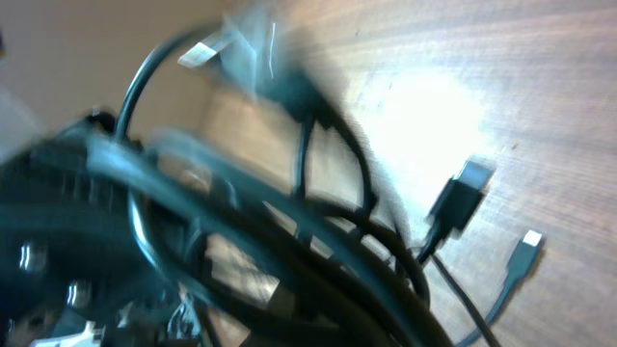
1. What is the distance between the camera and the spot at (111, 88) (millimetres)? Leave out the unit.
775
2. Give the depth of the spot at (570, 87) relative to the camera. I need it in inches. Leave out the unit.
8.7
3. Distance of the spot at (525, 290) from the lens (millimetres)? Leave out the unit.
207
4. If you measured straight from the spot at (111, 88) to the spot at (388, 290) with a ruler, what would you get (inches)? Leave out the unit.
35.4
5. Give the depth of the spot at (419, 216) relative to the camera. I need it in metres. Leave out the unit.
0.284
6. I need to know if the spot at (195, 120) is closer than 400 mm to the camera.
no
